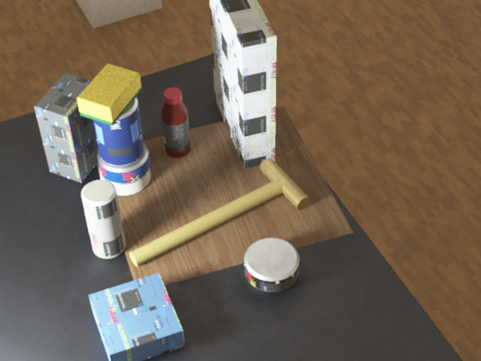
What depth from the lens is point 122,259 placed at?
146.4cm

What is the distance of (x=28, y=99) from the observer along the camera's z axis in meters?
2.807

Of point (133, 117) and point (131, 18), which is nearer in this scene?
point (133, 117)

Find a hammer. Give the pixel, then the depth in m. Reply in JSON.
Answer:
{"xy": [227, 212], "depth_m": 1.497}

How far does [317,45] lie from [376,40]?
0.194 metres

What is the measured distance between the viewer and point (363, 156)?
2.617m

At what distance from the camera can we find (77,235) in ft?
4.923

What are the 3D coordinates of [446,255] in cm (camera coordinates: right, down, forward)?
(53.0, 19.2, 236.7)

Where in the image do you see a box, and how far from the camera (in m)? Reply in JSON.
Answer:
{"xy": [245, 77], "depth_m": 1.445}

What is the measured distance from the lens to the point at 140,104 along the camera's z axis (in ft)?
5.621

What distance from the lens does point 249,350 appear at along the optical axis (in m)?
1.345

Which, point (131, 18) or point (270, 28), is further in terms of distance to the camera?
point (131, 18)

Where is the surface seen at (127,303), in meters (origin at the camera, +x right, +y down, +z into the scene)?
(-0.166, 0.181, 1.354)

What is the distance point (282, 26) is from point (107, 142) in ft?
5.458

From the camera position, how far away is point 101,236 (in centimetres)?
142.0

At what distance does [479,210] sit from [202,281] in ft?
4.118

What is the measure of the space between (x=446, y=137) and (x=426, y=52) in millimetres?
387

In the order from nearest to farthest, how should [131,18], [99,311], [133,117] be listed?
1. [99,311]
2. [133,117]
3. [131,18]

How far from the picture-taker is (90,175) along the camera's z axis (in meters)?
1.591
